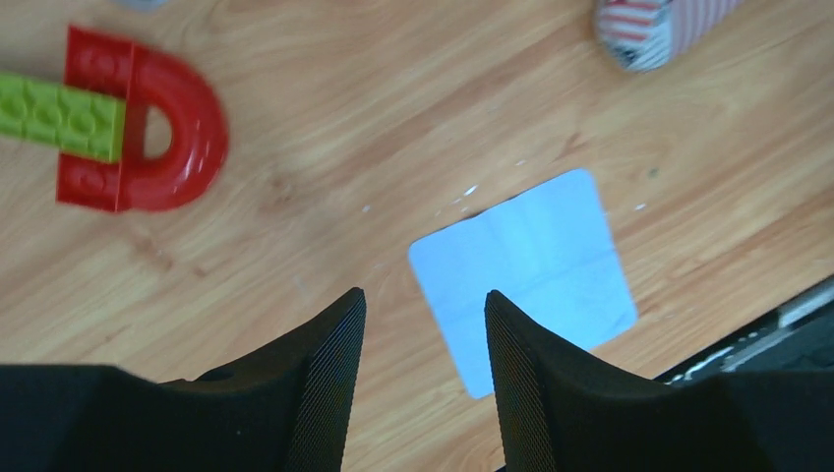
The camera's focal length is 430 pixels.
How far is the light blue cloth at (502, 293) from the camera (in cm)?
31.4
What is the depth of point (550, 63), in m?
0.273
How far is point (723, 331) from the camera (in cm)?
33.9
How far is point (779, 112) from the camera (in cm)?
30.0
